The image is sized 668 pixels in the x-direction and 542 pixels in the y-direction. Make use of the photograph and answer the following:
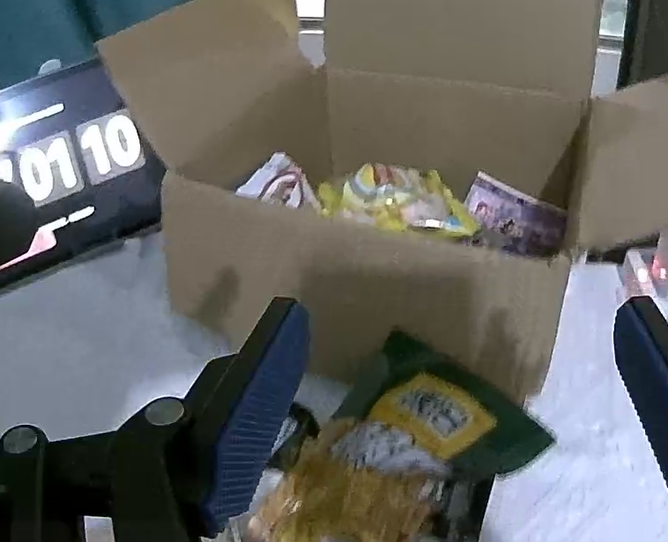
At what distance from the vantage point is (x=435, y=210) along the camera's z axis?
41.2cm

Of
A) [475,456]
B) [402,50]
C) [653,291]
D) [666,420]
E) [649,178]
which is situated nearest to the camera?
[666,420]

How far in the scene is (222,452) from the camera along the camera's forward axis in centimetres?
8.2

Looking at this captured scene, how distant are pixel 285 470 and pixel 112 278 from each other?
0.261 m

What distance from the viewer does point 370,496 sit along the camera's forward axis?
25.2cm

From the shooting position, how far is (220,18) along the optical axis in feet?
1.468

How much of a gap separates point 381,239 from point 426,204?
0.420 ft

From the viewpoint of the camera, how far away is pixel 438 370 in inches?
11.66

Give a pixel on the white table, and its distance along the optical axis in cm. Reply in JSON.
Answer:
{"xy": [611, 421], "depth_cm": 32.0}

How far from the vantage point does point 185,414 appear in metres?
0.087

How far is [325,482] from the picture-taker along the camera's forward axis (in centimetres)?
26.7

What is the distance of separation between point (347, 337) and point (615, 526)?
0.650 feet

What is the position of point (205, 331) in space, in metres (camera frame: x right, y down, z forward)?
(-0.104, 0.051, 0.429)

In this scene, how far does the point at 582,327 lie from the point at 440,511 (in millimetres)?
193

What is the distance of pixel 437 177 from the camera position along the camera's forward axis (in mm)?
490

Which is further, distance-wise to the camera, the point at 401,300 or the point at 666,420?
the point at 401,300

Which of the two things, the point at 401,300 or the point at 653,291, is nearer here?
the point at 401,300

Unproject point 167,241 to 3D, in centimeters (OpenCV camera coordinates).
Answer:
(-12.0, -1.6, 37.7)
